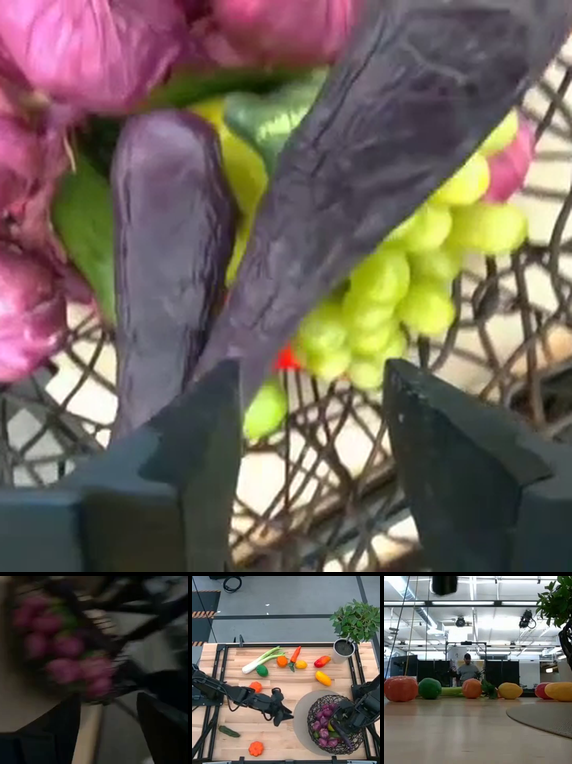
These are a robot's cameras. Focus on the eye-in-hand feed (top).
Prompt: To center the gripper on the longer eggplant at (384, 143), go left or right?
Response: Right.

